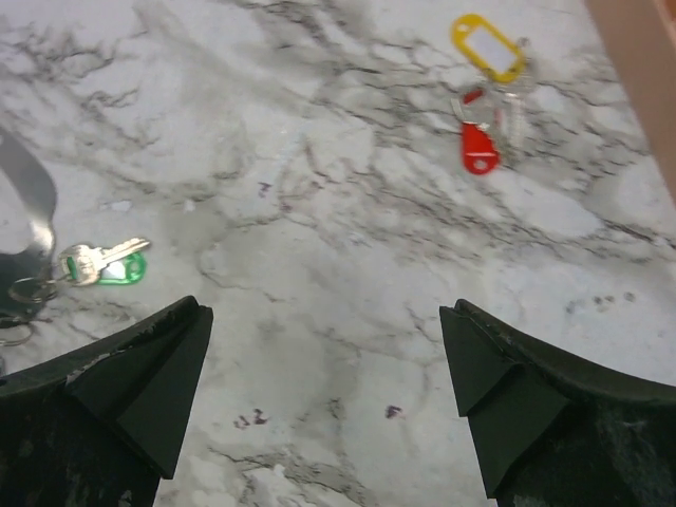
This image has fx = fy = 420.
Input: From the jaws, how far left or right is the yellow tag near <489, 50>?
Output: Right by 9.3 centimeters.
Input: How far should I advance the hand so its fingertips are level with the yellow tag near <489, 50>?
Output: About 16.5 centimeters.
